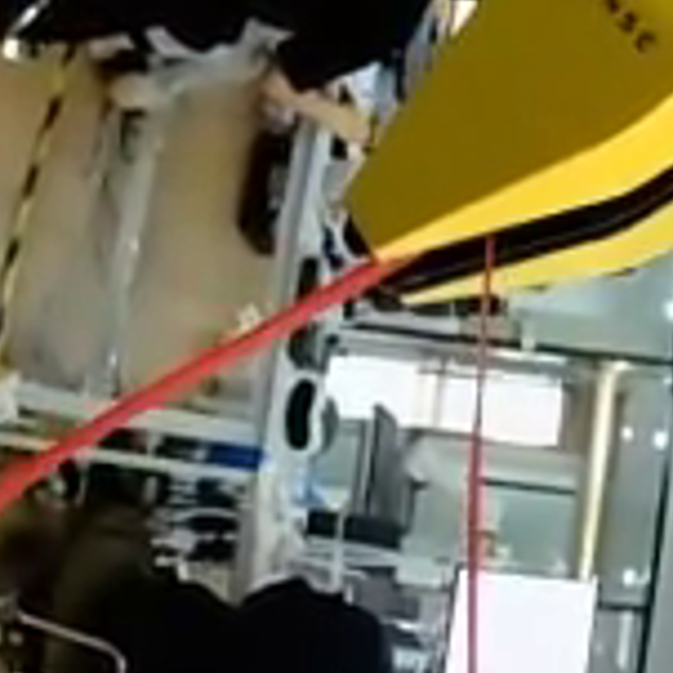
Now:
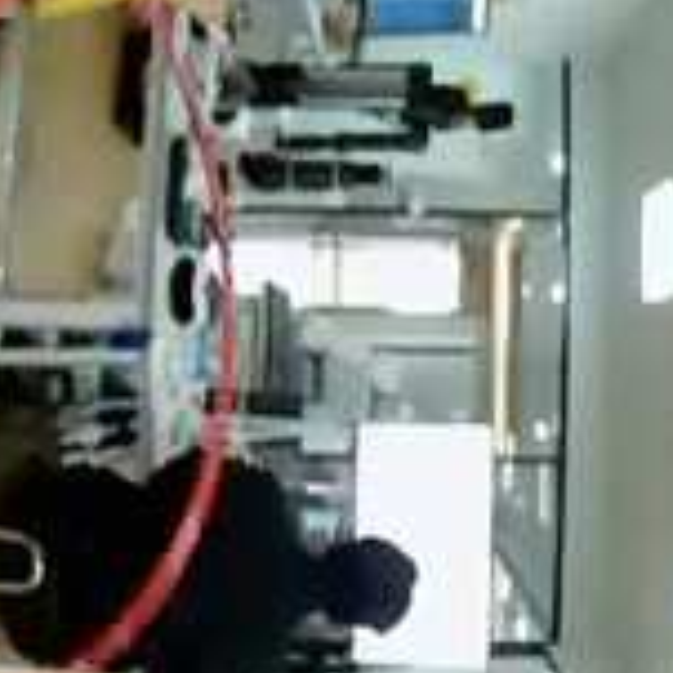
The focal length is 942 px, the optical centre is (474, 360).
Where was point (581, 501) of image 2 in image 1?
[664, 653]
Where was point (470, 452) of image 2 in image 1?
[574, 608]
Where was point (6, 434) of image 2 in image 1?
[101, 537]
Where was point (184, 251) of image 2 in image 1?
[305, 374]
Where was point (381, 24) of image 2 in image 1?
hidden
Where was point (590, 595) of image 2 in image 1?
out of view
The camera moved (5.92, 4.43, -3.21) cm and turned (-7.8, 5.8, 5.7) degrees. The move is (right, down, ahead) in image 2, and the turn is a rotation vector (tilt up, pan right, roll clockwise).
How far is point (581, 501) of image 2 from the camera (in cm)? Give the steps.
Match in image 1: (664, 653)
Lens distortion: too large to triangulate
Depth ≈ 624.6 cm
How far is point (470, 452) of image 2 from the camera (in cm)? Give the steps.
Match in image 1: (574, 608)
Lens distortion: too large to triangulate
Depth ≈ 229.9 cm
